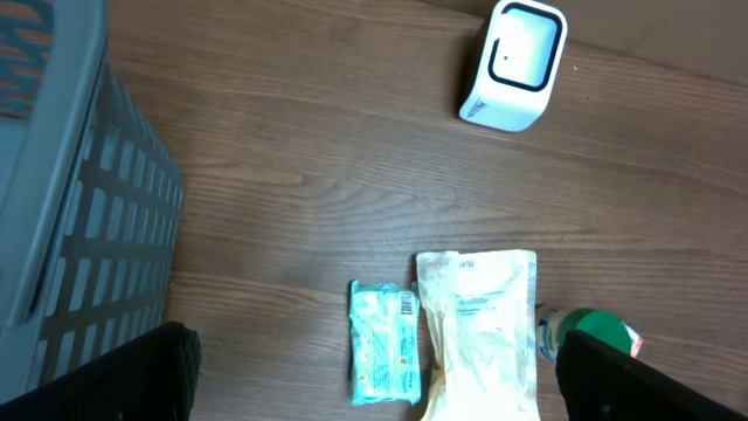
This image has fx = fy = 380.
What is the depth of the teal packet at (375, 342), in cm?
39.8
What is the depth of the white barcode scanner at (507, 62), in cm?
41.6
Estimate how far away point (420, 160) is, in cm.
45.7
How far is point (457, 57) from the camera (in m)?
0.486
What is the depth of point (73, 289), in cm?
17.9
